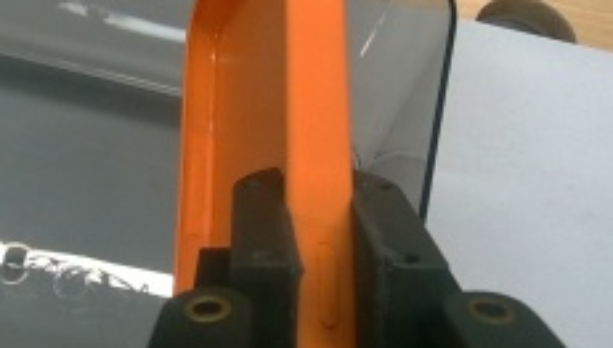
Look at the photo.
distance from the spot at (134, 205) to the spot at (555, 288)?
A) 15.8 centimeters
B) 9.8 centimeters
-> A) 15.8 centimeters
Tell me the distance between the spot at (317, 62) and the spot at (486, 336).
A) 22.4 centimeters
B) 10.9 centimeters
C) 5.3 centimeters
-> C) 5.3 centimeters
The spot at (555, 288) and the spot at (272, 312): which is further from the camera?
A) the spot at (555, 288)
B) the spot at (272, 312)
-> A) the spot at (555, 288)
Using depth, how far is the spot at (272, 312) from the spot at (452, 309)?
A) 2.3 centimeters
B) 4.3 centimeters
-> A) 2.3 centimeters
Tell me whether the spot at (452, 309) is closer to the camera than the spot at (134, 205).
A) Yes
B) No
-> A) Yes
